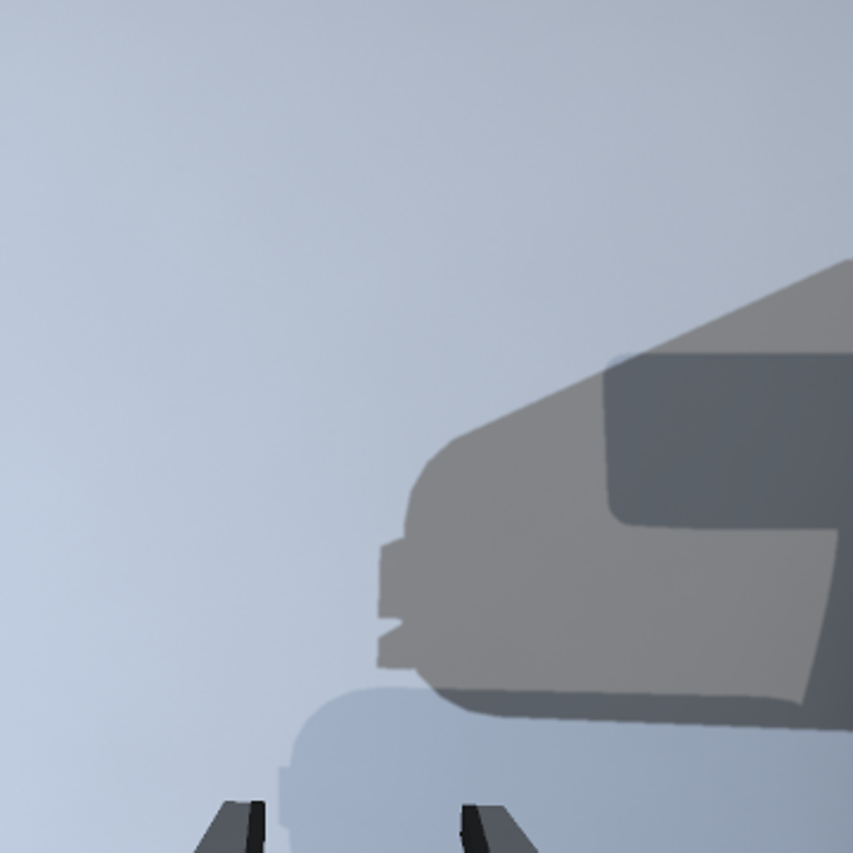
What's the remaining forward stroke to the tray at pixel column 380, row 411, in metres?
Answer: Only counting the approach direction, the tray at pixel column 380, row 411 is forward of the fingertip plane by 0.036 m.
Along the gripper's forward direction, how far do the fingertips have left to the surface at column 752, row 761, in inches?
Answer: The axial distance from the jaws to the surface at column 752, row 761 is 1.3 in.
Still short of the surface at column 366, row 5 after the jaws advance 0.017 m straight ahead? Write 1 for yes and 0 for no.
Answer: 1
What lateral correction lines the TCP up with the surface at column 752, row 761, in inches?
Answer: Relative to the jaws, the side-to-side position of the surface at column 752, row 761 is 3.3 in right.
